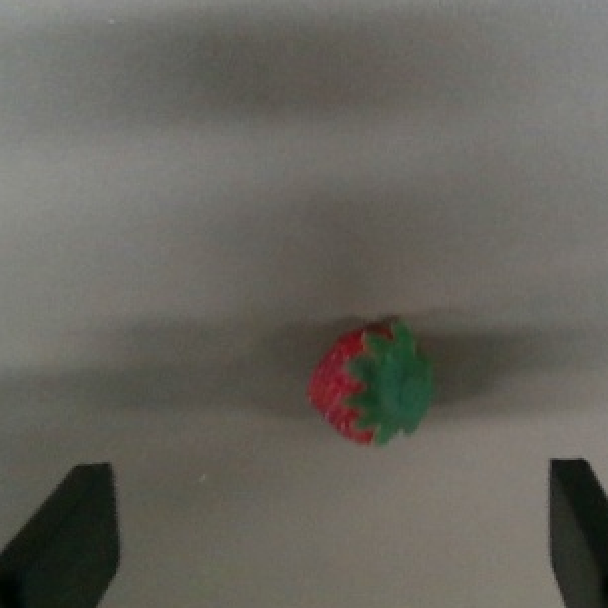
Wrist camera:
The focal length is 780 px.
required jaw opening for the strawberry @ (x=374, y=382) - 3.2 centimetres.
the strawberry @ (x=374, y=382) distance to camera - 20.9 centimetres.
